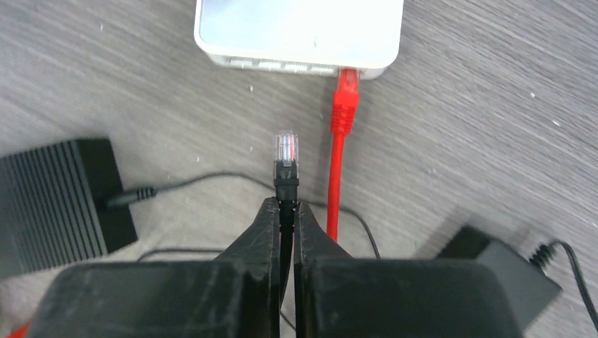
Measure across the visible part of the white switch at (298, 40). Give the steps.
True size ≈ 10.2 cm
Endpoints: (194, 40), (399, 40)
Size in the image = 399 − 194 = 205 px
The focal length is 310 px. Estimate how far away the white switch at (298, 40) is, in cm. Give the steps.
Distance from the camera = focal length × true size / size in the image = 310 × 10.2 / 205 = 15.4 cm
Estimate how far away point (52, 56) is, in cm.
18.1
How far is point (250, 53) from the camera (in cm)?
15.3
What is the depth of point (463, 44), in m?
0.174
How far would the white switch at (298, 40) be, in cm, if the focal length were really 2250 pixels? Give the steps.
Distance from the camera = focal length × true size / size in the image = 2250 × 10.2 / 205 = 112.0 cm
